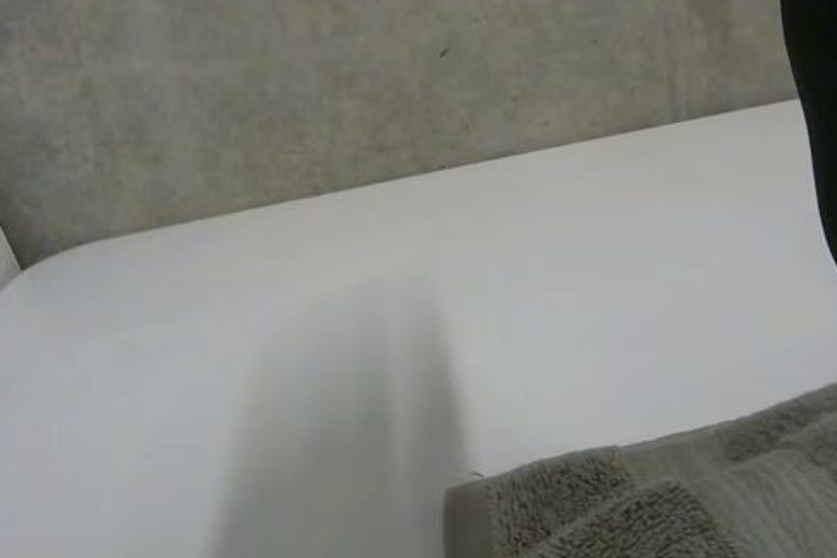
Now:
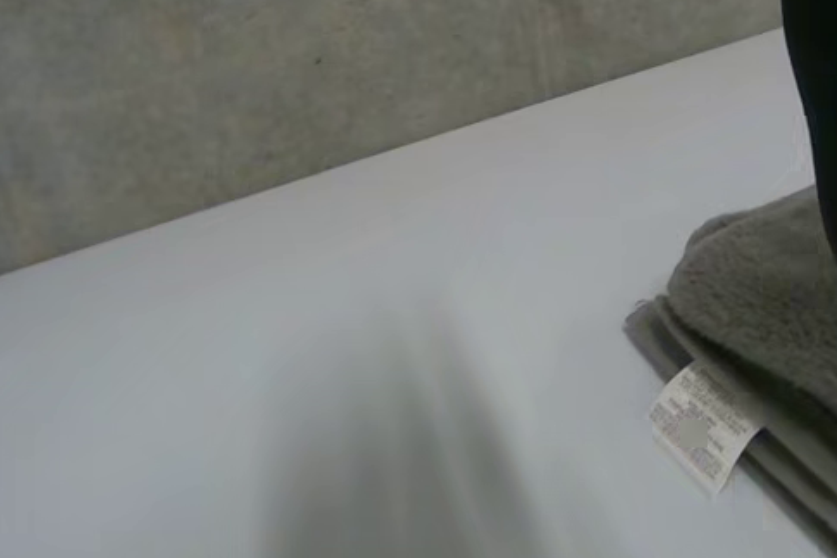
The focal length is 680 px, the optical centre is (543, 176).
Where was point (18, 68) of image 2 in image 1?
[145, 27]
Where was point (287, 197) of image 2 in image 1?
[397, 195]
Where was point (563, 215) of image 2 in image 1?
[724, 253]
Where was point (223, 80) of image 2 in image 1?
[346, 62]
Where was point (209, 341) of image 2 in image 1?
[315, 348]
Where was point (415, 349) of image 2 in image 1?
[561, 396]
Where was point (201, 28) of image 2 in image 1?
[331, 4]
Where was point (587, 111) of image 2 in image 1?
[730, 137]
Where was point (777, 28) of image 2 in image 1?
out of view
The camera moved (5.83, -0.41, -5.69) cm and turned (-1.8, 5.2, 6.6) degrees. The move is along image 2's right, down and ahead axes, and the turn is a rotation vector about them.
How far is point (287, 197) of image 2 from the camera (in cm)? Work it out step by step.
Same point in image 1: (397, 195)
Lens distortion: small
Without the rotation = (397, 195) rotated by (1.8, -5.2, -6.6) degrees = (333, 195)
Parallax in x = 333 - 287 = 46 px
Pixels from centre = 333 - 543 = -210 px
Depth = (focal length × move right - pixels from centre × move ahead) / parallax = (680 × 5.83 - (-210) × (-5.69)) / 46 = (3964.4 - 1194.9) / 46 = 2769.5 / 46 = 60.2 cm
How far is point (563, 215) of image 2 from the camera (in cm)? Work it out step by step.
Same point in image 1: (724, 253)
Lens distortion: small
Without the rotation = (724, 253) rotated by (1.8, -5.2, -6.6) degrees = (665, 213)
Parallax in x = 665 - 563 = 102 px
Pixels from centre = 665 - 543 = 122 px
Depth = (focal length × move right - pixels from centre × move ahead) / parallax = (680 × 5.83 - 122 × (-5.69)) / 102 = (3964.4 - (-694.18)) / 102 = 4658.58 / 102 = 45.7 cm
